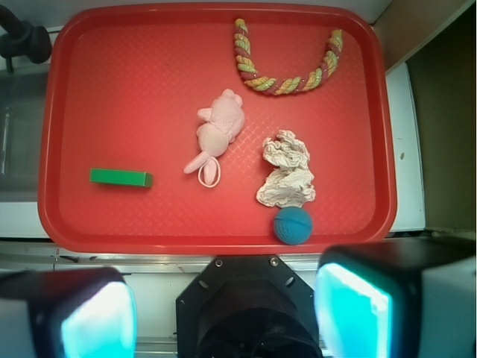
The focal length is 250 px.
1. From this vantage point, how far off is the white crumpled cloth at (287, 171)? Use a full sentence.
Along the camera's viewing axis, the white crumpled cloth at (287, 171) is 10.8in out.
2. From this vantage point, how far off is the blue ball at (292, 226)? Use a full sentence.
Along the camera's viewing axis, the blue ball at (292, 226) is 10.5in out.
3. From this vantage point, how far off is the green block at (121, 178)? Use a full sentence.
Along the camera's viewing axis, the green block at (121, 178) is 10.1in out.
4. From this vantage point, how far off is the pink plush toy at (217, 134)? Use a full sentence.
Along the camera's viewing axis, the pink plush toy at (217, 134) is 10.3in out.
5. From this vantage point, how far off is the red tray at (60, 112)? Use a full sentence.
Along the camera's viewing axis, the red tray at (60, 112) is 11.1in out.
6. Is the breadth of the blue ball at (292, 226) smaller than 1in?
no
